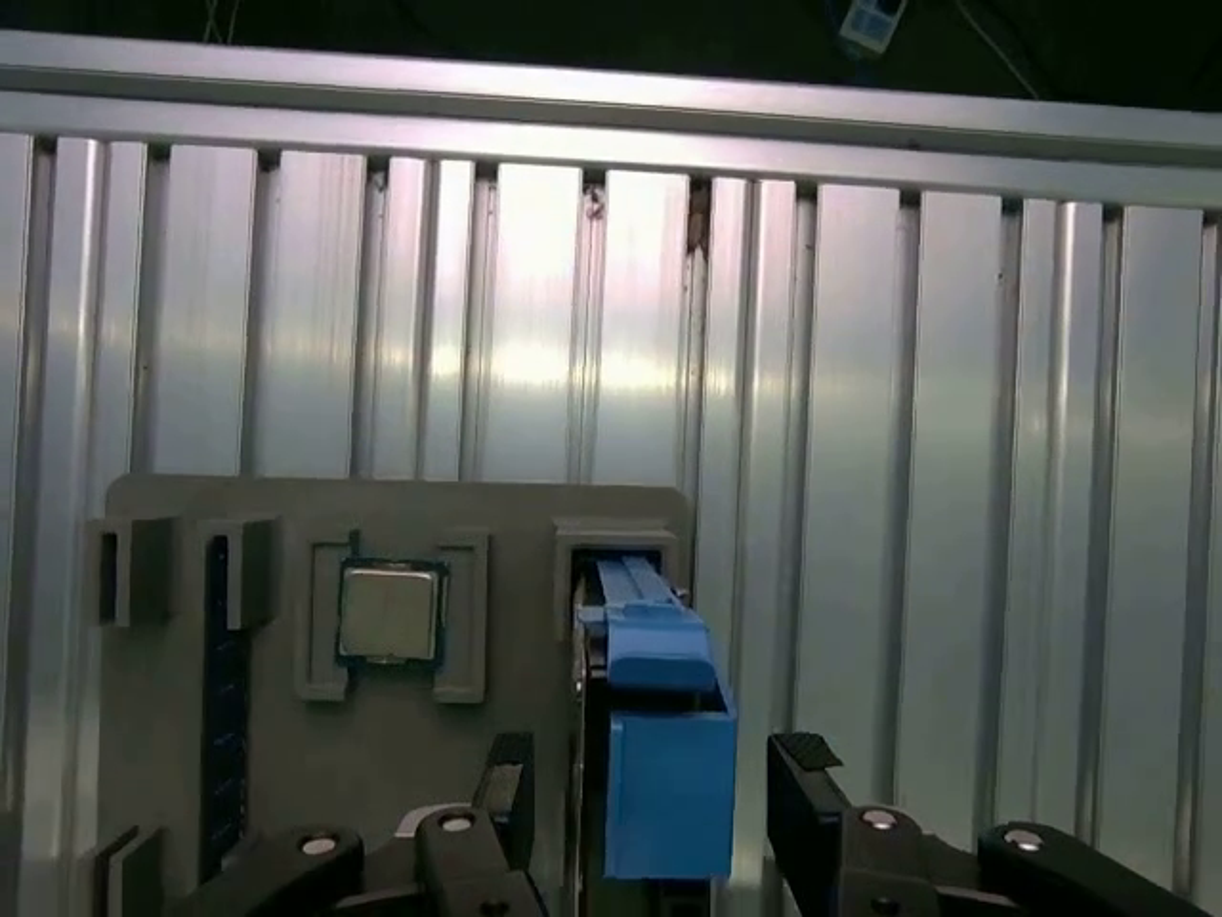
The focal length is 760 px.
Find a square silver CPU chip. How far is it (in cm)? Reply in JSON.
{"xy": [388, 597], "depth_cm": 25.6}
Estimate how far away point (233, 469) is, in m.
0.275
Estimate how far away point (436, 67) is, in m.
0.279
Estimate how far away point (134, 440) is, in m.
0.276
